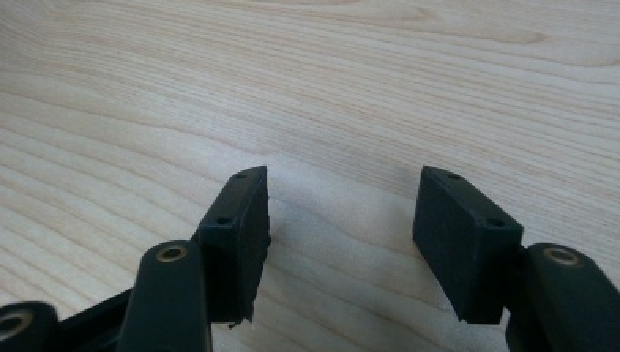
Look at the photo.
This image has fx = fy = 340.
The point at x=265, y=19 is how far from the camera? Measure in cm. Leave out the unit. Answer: 16.3
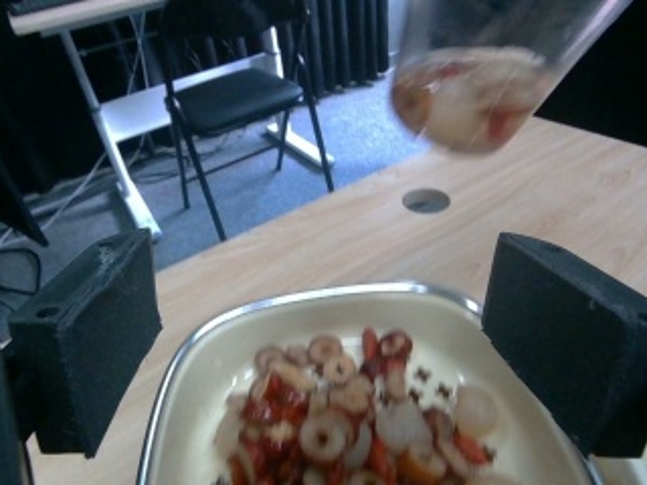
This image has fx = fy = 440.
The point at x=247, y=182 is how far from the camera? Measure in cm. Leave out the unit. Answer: 173.5
